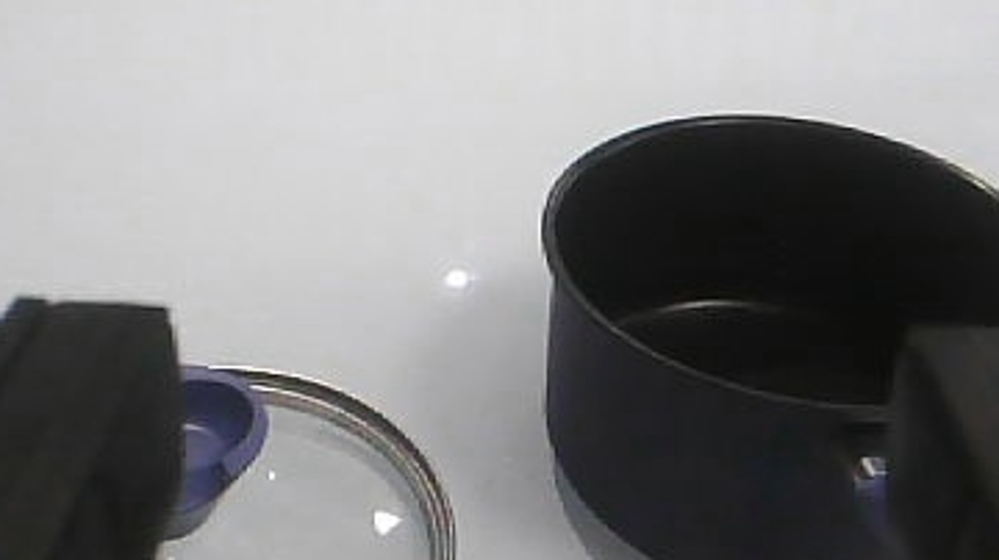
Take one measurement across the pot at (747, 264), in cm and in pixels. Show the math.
Physical size ≈ 17.1 cm
Edges: (630, 541), (882, 139)
Size in the image = √((882 − 630)² + (541 − 139)²) = 474 px
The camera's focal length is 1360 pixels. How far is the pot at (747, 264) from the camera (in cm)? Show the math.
Distance from the camera = focal length × physical size ÷ size in the image = 1360 × 17.1 ÷ 474 = 49.1 cm
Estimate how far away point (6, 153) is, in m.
0.631
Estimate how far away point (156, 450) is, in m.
0.100
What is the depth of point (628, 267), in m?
0.522
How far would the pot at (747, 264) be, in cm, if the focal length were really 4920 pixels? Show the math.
Distance from the camera = focal length × physical size ÷ size in the image = 4920 × 17.1 ÷ 474 = 177.5 cm
